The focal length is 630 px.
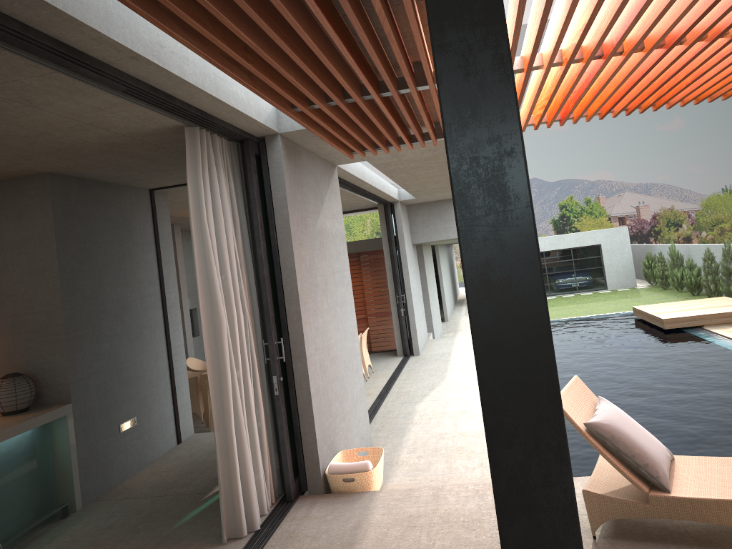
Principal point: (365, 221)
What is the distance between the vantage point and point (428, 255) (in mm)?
19113

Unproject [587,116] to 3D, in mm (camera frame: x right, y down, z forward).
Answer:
(1912, -904, 5460)

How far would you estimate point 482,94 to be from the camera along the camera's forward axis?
1.02 metres

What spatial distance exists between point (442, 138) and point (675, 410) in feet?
14.0

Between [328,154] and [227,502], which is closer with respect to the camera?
[227,502]

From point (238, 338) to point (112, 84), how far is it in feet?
7.06

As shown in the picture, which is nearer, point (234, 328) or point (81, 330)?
point (234, 328)

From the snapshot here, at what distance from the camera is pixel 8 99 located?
3518 mm

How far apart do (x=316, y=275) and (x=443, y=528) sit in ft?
8.04

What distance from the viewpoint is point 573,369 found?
9.97m

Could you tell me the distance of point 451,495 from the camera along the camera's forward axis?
186 inches

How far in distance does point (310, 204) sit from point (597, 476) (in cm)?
332

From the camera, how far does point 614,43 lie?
335 centimetres

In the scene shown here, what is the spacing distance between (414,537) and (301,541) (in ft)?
2.55

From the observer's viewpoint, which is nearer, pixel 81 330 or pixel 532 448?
pixel 532 448

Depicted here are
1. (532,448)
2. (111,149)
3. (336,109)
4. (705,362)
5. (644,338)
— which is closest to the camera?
(532,448)

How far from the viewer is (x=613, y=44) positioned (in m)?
3.36

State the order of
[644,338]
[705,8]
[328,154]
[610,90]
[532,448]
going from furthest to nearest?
[644,338]
[328,154]
[610,90]
[705,8]
[532,448]

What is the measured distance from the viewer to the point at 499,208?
39.6 inches

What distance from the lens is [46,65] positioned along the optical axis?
3.05 metres

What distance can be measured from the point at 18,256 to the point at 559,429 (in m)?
5.79

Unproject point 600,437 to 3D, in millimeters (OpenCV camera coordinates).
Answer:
(1412, 1301, 3810)

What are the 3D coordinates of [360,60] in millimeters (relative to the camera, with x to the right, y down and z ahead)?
(-27, -823, 3229)
